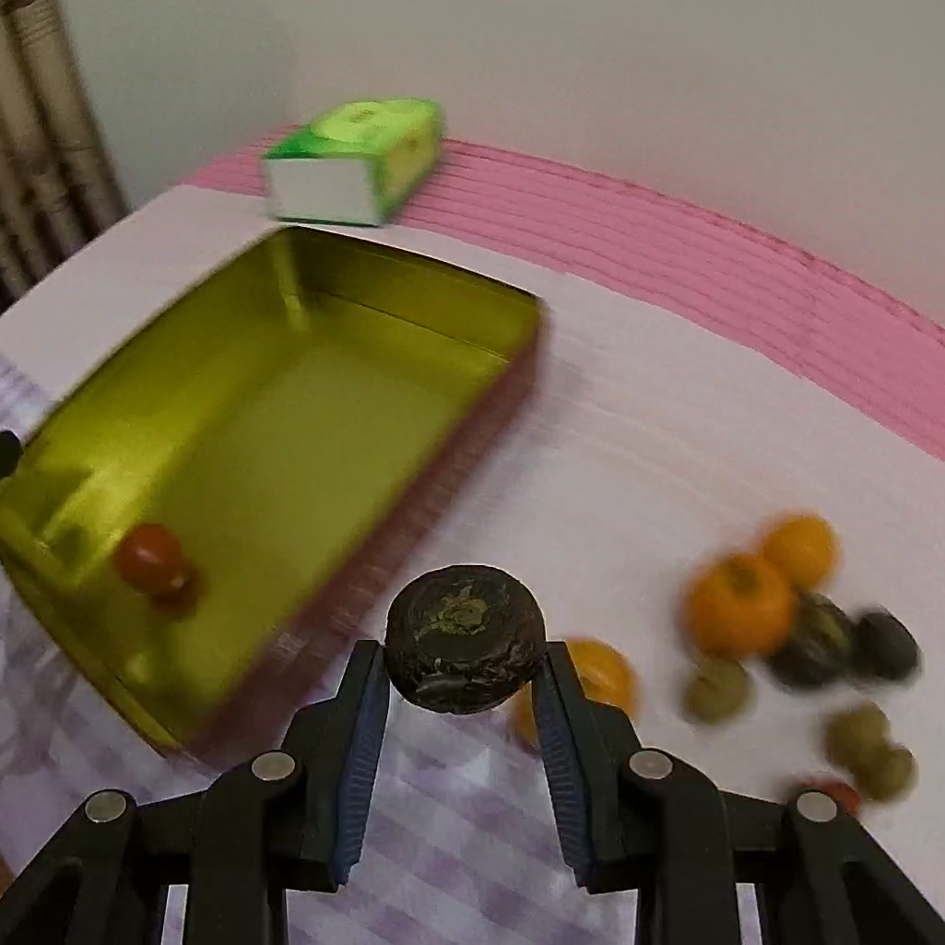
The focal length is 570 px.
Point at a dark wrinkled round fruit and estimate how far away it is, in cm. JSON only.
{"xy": [465, 648], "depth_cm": 10.7}
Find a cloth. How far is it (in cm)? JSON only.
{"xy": [463, 902], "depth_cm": 16.0}
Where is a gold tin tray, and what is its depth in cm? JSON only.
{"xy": [278, 404], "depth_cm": 27.8}
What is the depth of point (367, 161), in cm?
32.9
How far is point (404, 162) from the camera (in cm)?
37.0
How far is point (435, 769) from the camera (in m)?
0.186
